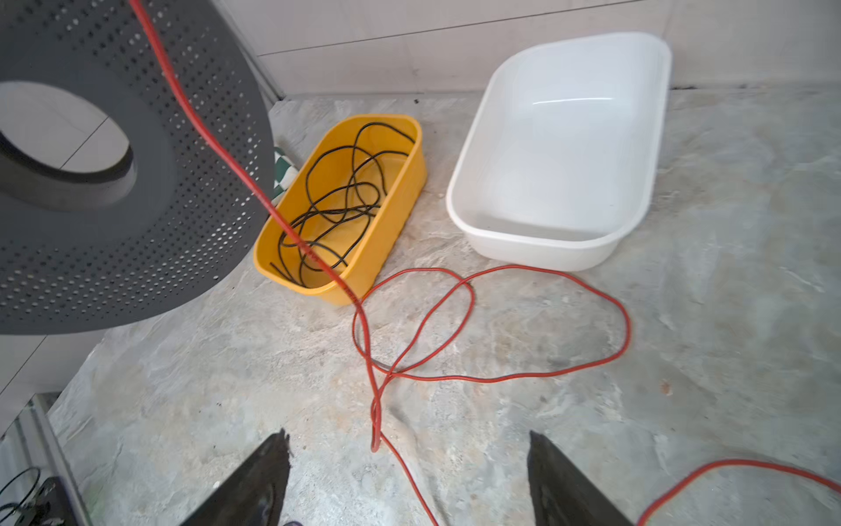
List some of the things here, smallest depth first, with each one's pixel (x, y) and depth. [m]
1. white plastic tub: [556, 165], 0.337 m
2. yellow plastic container: [405, 177], 0.337 m
3. black cable: [362, 200], 0.413 m

